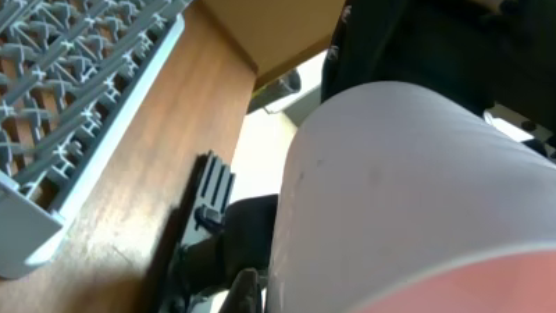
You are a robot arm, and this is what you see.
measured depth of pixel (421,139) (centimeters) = 9
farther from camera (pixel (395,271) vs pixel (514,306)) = pixel (514,306)
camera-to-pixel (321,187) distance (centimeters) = 10
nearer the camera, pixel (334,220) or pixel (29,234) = pixel (334,220)
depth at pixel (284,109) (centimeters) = 291
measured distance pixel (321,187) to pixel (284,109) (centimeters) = 283
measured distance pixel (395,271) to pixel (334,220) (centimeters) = 2
